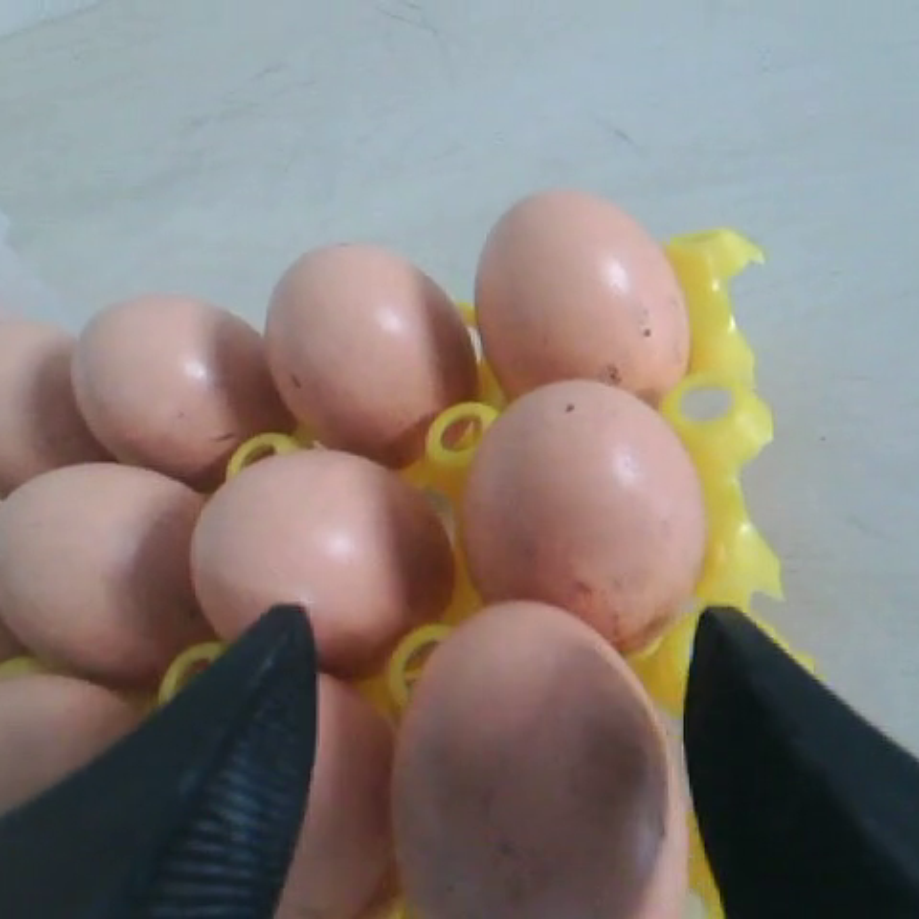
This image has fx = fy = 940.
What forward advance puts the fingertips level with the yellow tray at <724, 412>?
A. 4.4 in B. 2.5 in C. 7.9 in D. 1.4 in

B. 2.5 in

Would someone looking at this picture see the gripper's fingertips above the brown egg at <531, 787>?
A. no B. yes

B. yes

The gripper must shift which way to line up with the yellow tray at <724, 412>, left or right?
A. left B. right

B. right

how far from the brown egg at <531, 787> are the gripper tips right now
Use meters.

0.014 m

